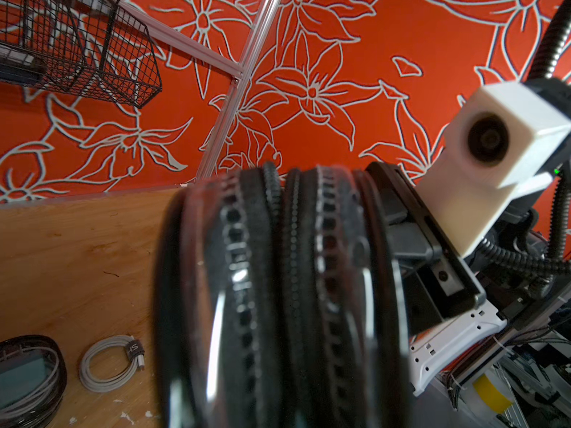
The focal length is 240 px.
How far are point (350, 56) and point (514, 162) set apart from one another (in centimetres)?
70.2

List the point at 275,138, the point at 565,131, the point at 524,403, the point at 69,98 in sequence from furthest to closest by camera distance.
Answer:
the point at 524,403 → the point at 275,138 → the point at 69,98 → the point at 565,131

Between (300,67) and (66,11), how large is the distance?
0.513 meters

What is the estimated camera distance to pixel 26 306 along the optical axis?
406mm

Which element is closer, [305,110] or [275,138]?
[305,110]

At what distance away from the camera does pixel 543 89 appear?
87mm

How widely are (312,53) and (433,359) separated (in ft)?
2.513

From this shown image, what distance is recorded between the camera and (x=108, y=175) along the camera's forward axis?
676 millimetres

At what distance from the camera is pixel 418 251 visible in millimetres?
130

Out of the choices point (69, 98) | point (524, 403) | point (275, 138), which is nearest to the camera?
point (69, 98)

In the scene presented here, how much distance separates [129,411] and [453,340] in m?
0.497

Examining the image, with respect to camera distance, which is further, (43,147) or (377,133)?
(377,133)

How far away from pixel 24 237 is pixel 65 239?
0.051m

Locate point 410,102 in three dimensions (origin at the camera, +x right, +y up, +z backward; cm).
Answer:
(33.3, 27.8, -61.0)

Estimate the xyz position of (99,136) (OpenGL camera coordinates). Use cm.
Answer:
(-42.2, 16.8, -60.7)

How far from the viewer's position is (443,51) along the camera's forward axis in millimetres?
556

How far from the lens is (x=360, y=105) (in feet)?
2.191

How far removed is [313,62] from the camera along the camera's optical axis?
71.0 cm

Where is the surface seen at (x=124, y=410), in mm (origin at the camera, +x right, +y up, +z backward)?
(-211, -244, -357)

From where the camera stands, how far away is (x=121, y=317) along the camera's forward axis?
44.9 centimetres

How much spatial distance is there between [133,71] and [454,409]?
1.098 meters

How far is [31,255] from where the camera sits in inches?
18.39

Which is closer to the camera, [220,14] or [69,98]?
[69,98]
